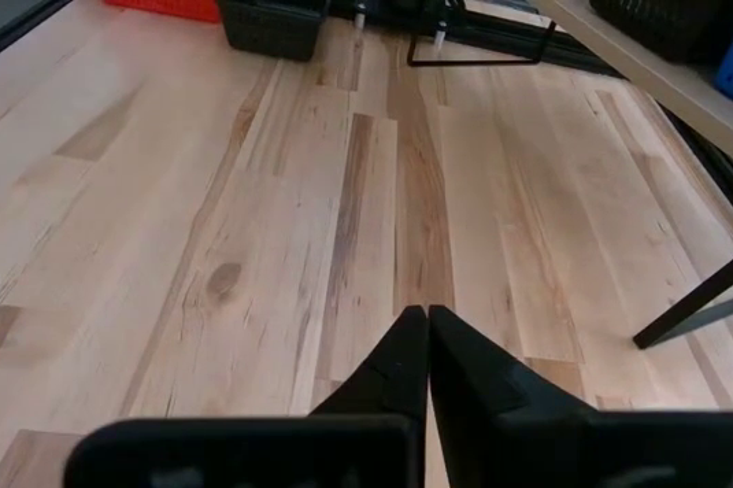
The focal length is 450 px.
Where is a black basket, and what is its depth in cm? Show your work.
Location: (271, 28)
Edge pixels: (225, 30), (318, 30)
Apparent size = 318 − 225 = 93 px
Actual size ≈ 9.8 cm
Depth = focal length × actual size ÷ apparent size = 450 × 9.8 ÷ 93 = 47.4 cm
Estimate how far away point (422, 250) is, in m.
0.336
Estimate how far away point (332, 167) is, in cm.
37.9
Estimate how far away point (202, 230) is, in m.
0.306
